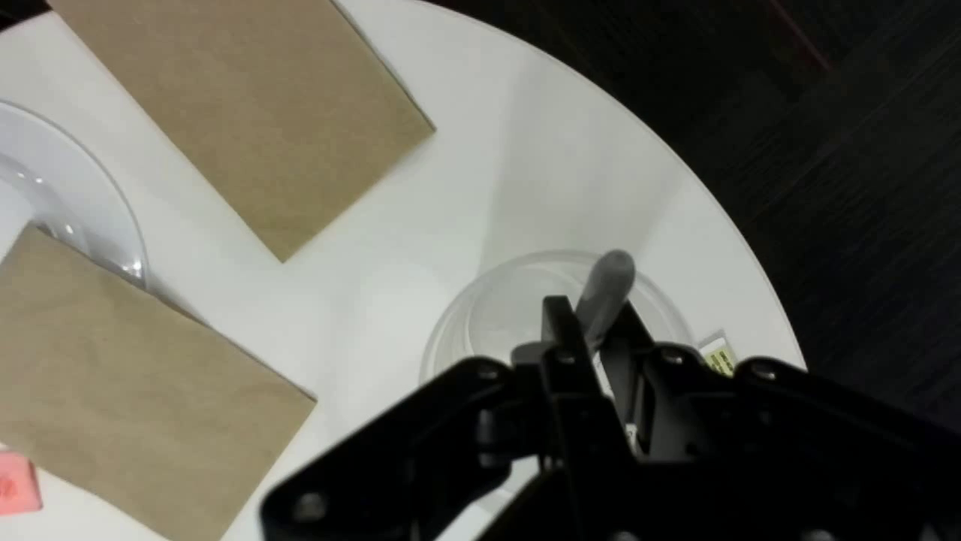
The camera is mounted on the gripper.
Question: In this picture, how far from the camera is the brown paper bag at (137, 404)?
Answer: about 27.9 cm

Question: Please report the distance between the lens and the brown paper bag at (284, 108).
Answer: about 26.7 cm

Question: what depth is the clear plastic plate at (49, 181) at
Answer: about 26.6 cm

